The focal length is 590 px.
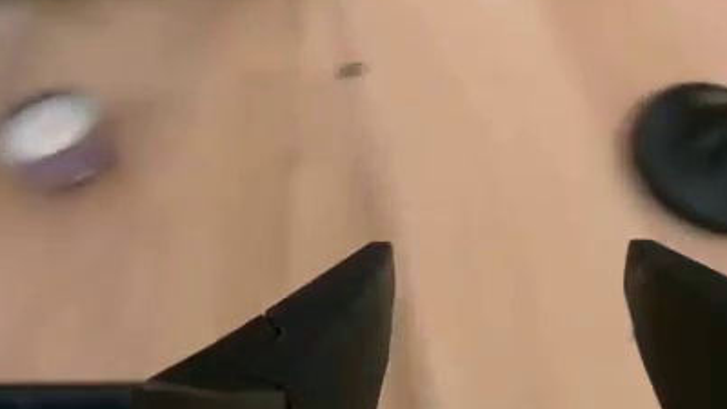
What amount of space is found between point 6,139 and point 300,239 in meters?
0.18

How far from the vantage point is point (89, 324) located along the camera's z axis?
0.35 metres

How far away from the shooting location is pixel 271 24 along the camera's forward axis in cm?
47.0

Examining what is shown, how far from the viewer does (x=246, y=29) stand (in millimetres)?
468

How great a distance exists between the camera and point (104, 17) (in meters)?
0.48

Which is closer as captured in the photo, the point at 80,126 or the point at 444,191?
the point at 444,191

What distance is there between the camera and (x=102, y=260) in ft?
1.23

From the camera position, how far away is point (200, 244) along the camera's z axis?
0.38 meters

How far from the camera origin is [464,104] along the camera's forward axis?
231 millimetres

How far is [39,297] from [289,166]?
0.521 ft

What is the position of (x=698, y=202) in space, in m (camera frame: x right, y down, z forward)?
(0.117, 0.000, 0.190)

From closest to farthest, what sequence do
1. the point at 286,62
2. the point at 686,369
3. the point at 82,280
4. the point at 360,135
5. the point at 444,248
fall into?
the point at 686,369, the point at 444,248, the point at 82,280, the point at 360,135, the point at 286,62

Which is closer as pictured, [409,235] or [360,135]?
[409,235]

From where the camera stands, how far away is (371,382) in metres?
0.09

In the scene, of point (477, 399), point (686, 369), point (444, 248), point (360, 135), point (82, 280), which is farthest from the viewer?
point (360, 135)

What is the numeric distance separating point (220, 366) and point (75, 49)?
469 mm

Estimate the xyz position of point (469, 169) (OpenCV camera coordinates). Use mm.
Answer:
(40, -13, 216)

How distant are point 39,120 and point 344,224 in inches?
7.79

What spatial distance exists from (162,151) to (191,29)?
0.382 feet

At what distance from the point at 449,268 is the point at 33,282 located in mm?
279

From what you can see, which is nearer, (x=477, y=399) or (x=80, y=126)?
(x=477, y=399)

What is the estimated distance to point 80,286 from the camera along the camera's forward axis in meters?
0.37

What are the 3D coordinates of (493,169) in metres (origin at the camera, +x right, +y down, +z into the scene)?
(0.049, -0.013, 0.215)
